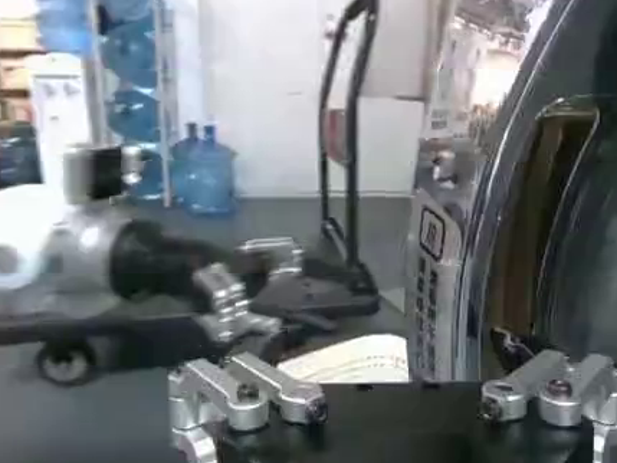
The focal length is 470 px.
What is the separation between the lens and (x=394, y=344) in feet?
2.932

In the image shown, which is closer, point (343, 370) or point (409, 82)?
point (343, 370)

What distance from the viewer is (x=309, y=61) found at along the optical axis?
285.3 cm

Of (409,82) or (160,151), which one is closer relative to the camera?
(409,82)

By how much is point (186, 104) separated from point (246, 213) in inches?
32.41

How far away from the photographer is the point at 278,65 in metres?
2.872

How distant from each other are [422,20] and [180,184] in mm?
1791

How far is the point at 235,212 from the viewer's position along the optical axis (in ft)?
8.939

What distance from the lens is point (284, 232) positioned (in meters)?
2.346

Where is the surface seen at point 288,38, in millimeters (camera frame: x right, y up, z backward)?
(-114, 1161, -2832)

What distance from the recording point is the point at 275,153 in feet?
9.832

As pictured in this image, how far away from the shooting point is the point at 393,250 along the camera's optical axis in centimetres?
204.0

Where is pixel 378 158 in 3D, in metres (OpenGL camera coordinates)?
(0.459, 0.465, -2.983)

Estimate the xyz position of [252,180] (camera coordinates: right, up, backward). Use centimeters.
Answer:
(-34.5, 32.4, -304.4)

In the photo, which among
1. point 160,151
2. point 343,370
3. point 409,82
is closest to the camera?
point 343,370

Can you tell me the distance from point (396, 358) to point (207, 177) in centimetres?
194.0

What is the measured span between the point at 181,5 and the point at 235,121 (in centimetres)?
72.0

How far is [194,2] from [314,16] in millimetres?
698

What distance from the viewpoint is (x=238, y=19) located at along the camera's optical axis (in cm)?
282.3

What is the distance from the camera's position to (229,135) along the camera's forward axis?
298.6 cm

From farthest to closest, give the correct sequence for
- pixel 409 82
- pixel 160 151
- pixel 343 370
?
1. pixel 160 151
2. pixel 409 82
3. pixel 343 370

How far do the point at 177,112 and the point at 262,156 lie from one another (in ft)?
1.854
